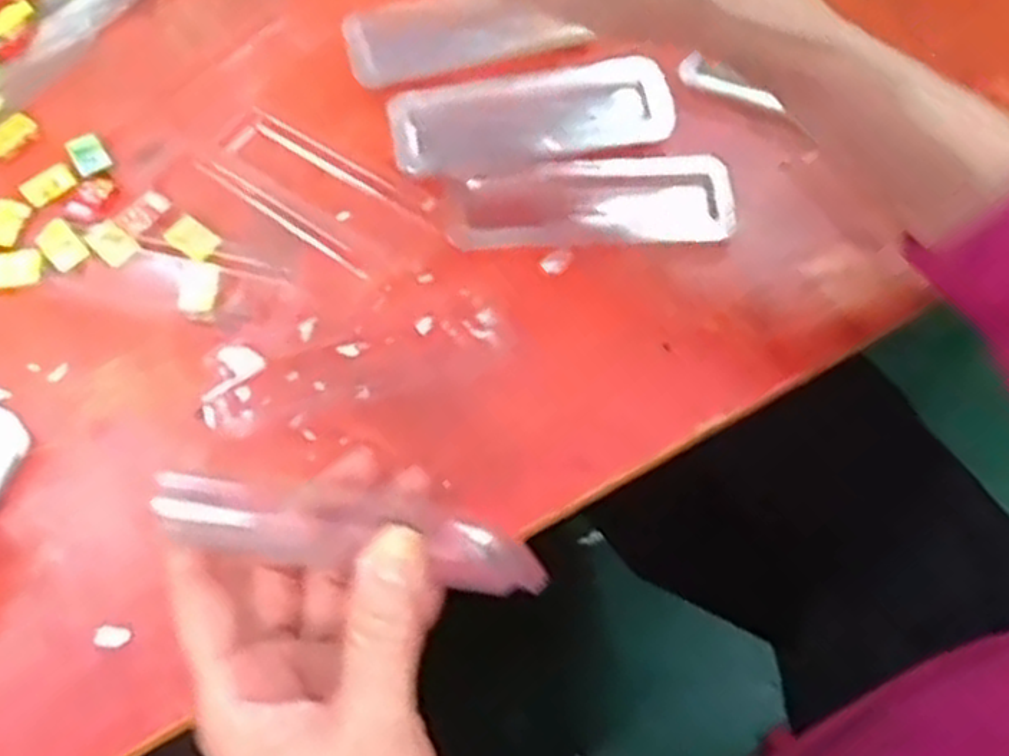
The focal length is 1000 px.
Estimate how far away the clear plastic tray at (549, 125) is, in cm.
50.3
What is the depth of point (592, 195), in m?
0.48
